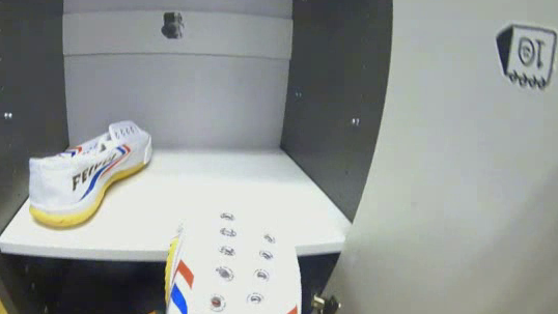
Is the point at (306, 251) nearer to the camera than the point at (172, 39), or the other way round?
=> The point at (306, 251).
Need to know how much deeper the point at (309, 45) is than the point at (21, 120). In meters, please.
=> 0.177 m.
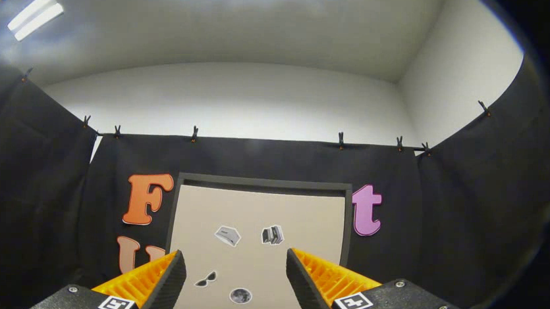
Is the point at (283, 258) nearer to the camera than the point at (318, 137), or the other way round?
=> The point at (283, 258).
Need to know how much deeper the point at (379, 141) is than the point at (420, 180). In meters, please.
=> 0.655 m.
